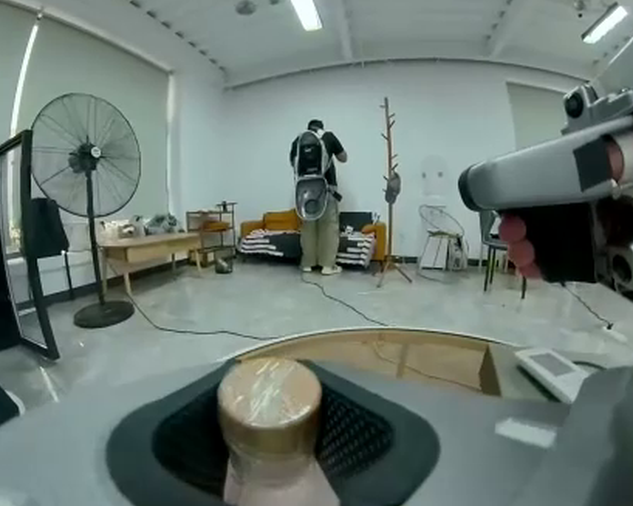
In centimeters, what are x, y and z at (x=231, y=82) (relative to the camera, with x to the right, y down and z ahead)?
(-118.7, -264.2, 292.9)

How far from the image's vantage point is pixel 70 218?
4.041 ft

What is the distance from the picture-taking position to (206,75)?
2551mm

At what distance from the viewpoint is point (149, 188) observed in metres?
2.126

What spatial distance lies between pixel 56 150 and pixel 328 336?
5.117 ft

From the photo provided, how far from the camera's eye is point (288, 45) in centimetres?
245.2

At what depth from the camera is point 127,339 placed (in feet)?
3.053

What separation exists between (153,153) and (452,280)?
353.2 centimetres

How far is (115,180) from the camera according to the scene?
3.597ft

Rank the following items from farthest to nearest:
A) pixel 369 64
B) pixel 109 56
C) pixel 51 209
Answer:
pixel 369 64, pixel 109 56, pixel 51 209

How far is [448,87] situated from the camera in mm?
2550

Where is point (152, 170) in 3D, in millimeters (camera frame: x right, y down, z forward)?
(-1832, -959, 2146)

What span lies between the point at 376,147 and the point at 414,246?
133.2 centimetres

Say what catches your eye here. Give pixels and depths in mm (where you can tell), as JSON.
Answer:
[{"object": "floor fan", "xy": [84, 158], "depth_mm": 854}, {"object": "bottle", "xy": [276, 477]}]

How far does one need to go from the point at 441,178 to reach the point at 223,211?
2.719m

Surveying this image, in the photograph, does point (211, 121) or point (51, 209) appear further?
point (211, 121)

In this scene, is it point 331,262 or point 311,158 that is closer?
point 311,158

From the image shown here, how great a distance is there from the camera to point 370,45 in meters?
2.482
